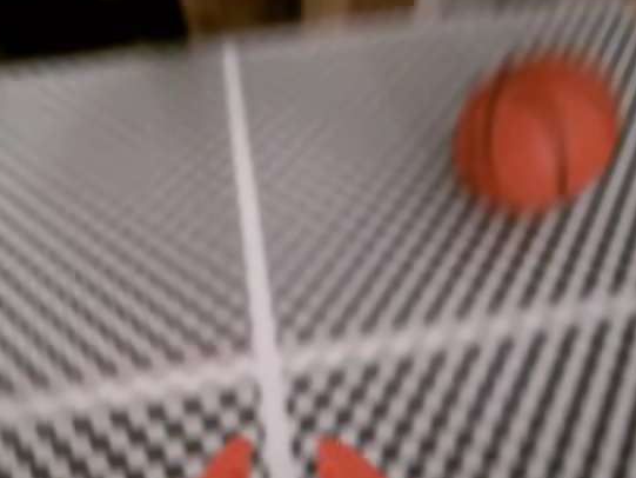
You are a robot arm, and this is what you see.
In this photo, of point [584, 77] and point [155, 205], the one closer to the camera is point [584, 77].
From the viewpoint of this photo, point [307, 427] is 14 cm away.
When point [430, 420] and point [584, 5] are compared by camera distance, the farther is point [584, 5].
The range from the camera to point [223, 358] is 14 cm.
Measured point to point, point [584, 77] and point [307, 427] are 16 cm apart.
